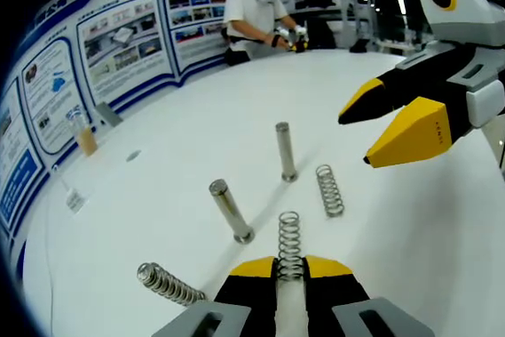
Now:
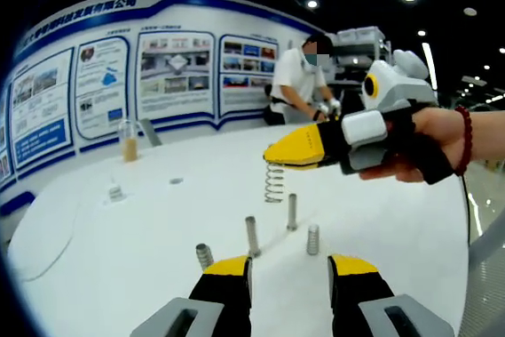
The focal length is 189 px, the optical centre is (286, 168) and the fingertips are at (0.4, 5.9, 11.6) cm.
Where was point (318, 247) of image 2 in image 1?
[339, 200]
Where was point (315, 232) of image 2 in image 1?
[328, 176]
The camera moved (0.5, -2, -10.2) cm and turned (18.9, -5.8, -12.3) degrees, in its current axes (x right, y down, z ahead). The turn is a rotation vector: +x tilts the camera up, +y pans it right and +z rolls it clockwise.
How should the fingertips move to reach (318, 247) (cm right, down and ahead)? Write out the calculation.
Same point in image 1: (339, 200)
Lens distortion: too large to triangulate
Estimated depth ≈ 23.4 cm
Right of the camera ≈ 4.3 cm
Down from the camera ≈ 10.5 cm
Offset = (right, down, depth) - fingertips = (4.3, 10.5, 23.4) - (0.4, 5.9, 11.6) = (3.9, 4.6, 11.8) cm
Between the fingers? no
